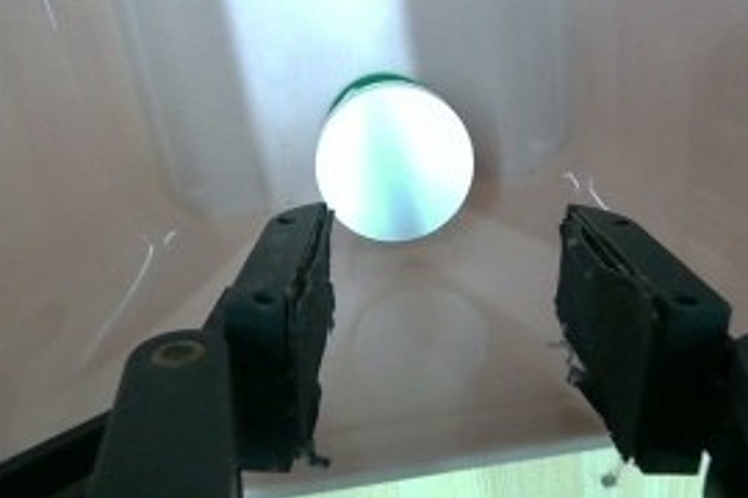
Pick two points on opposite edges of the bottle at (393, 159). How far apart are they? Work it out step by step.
Actual size ~ 3.9 cm
Endpoints: (317, 159), (472, 159)
Size in the image = 472 - 317 = 155 px
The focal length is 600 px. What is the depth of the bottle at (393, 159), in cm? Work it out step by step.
Distance = focal length * actual size / size in the image = 600 * 3.9 / 155 = 15.1 cm
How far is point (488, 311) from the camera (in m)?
0.136
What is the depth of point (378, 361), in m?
0.124
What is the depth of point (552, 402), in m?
0.105
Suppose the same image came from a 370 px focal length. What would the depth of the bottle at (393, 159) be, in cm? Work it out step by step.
Distance = focal length * actual size / size in the image = 370 * 3.9 / 155 = 9.3 cm
